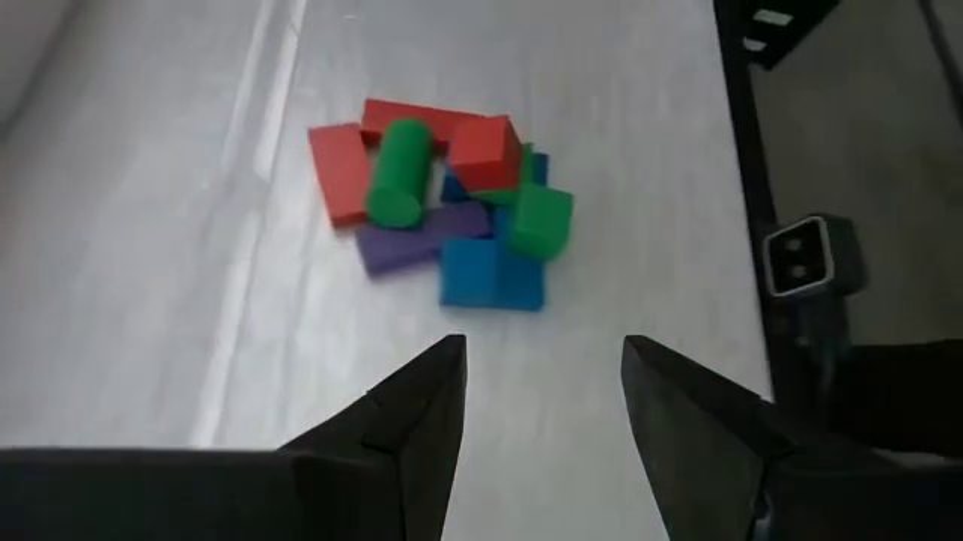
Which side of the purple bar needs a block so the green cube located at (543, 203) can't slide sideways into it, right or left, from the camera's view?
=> right
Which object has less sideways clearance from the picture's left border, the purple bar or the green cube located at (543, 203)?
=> the purple bar
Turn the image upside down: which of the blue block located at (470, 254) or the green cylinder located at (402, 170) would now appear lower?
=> the green cylinder
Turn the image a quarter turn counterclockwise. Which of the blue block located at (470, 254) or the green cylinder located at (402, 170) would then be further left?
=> the green cylinder
